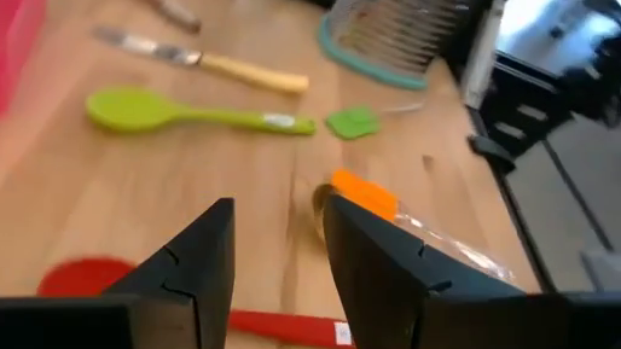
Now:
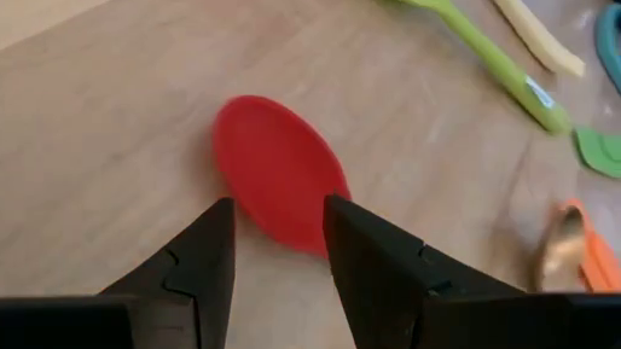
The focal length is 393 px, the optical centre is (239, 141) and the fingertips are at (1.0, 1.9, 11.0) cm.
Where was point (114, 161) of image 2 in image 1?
out of view
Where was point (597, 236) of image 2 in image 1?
[366, 184]
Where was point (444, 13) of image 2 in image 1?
[183, 115]
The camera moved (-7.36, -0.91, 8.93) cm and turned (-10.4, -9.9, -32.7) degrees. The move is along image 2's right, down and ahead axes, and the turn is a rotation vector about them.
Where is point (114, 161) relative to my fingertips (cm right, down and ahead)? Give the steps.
Match in image 1: out of view, so can't triangulate
Estimated depth ≈ 11.9 cm
Right of the camera = (x − centre x) × depth ÷ focal length = (114 − 239) × 11.9 ÷ 393 = -3.8 cm
Down from the camera = (y − centre y) × depth ÷ focal length = (161 − 141) × 11.9 ÷ 393 = 0.6 cm
Offset = (right, down, depth) − fingertips = (-3.8, 0.6, 11.9) − (1.0, 1.9, 11.0) = (-4.8, -1.3, 0.9) cm
Between the fingers? maybe
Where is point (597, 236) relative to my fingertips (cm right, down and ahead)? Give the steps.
Match in image 1: (366, 184)
Lens distortion: small
Corrected for the turn = (366, 184) rotated by (10.4, 9.9, 32.7) degrees = (413, 201)
Parallax in x = 413 − 597 = -184 px
Pixels from centre = 413 − 239 = 174 px
Depth = (focal length × move right − pixels from centre × move ahead) ÷ parallax = (393 × (-7.36) − 174 × 8.93) ÷ (-184) = (-2892.48 − 1553.82) ÷ (-184) = -4446.3 ÷ (-184) = 24.2 cm
Right of the camera ≈ 22.4 cm
Down from the camera ≈ 5.9 cm
Offset = (right, down, depth) − fingertips = (22.4, 5.9, 24.2) − (1.0, 1.9, 11.0) = (21.4, 4.0, 13.2) cm
Between the fingers? no
